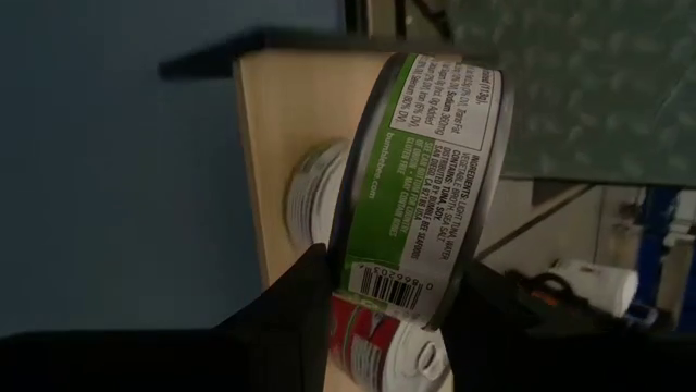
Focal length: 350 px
1. pixel (567, 235) vs pixel (462, 279), which is further away
pixel (567, 235)
2. Compute the depth of the green-labelled tin at (419, 186) in camera coordinates. Give it in inches. Just the number.
3.2
3. am i right that pixel (226, 158) is further from camera than pixel (476, 157)
Yes or no?
Yes
4. Camera distance of pixel (103, 130) in inches? Just the number.
10.4
5. which one closer to camera, pixel (606, 270) or pixel (662, 218)?
pixel (606, 270)
